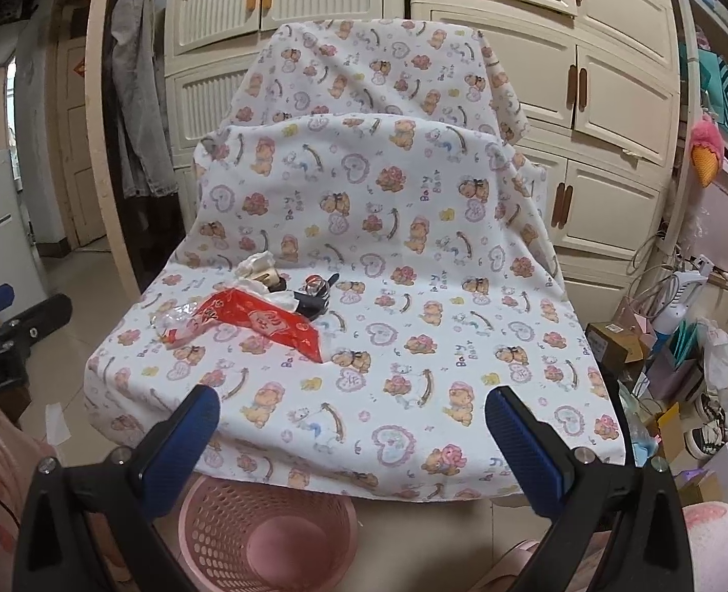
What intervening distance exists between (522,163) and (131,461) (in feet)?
1.50

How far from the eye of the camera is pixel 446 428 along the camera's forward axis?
0.749ft

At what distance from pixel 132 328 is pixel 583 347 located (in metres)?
0.55

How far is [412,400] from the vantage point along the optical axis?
25.4 centimetres

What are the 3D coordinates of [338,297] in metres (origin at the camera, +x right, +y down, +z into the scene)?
(-0.031, 0.001, 0.382)

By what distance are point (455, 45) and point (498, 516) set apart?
2.941ft

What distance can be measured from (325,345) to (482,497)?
21.0cm

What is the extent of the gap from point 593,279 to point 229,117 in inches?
38.23

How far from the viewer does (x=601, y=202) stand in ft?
1.95

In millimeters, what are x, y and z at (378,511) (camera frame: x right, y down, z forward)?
(31, 420, 508)

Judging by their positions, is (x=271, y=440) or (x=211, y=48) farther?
(x=211, y=48)

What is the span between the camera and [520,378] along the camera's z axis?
27.4 cm

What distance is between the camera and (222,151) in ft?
1.09

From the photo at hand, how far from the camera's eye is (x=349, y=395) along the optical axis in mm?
257

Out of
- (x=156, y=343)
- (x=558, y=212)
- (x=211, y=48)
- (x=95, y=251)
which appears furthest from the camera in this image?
(x=95, y=251)

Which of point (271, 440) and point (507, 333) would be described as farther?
point (507, 333)

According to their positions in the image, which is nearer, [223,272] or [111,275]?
[223,272]

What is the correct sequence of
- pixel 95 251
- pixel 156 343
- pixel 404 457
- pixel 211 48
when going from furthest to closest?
pixel 95 251, pixel 211 48, pixel 156 343, pixel 404 457

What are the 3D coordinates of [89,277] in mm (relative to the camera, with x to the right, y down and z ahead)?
(-1509, -103, 1237)

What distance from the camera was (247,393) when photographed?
9.87 inches

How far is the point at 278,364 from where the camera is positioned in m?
0.28

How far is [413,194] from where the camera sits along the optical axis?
0.35 meters

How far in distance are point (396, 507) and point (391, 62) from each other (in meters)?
0.83
